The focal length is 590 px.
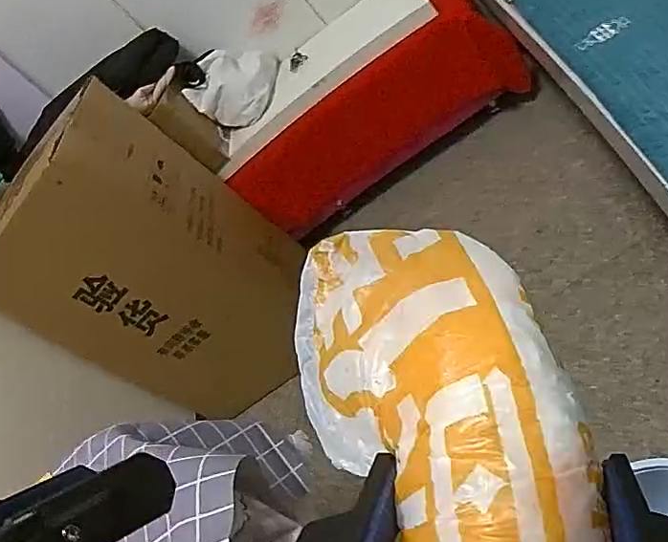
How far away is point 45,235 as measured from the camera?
1.09m

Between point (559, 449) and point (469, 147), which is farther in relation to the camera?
point (469, 147)

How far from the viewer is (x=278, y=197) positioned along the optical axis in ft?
5.11

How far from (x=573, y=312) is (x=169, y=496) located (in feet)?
3.43

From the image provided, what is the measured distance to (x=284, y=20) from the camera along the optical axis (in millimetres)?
1595

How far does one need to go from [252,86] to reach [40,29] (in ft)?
2.27

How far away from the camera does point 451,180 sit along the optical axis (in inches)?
59.00

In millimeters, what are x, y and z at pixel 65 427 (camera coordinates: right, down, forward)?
(-636, 330, 1226)

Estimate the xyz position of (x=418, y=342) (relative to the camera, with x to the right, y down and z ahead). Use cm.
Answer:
(1.7, 1.4, 11.5)

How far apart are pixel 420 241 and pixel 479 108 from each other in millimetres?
1440

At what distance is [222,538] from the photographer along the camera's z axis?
0.39m

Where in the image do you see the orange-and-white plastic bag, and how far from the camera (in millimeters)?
(469, 461), 96 millimeters

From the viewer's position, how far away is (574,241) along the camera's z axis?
1153 millimetres

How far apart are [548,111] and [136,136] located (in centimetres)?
99.9

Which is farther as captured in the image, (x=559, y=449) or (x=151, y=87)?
(x=151, y=87)

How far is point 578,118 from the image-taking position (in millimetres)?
1323

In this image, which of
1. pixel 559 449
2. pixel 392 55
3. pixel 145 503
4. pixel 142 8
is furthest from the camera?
pixel 142 8

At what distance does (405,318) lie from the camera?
12.0cm
